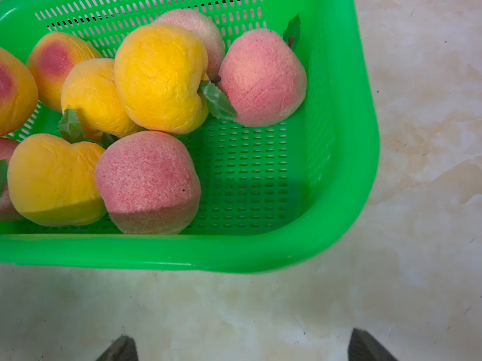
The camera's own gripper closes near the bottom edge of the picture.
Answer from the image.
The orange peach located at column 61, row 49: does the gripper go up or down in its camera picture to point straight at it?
Up, toward the orange peach located at column 61, row 49.

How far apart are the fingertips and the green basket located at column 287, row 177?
0.164 metres.

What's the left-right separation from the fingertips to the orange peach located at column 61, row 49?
Estimate: 0.180 metres left.

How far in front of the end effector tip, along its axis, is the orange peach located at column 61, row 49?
0.236 metres or so.

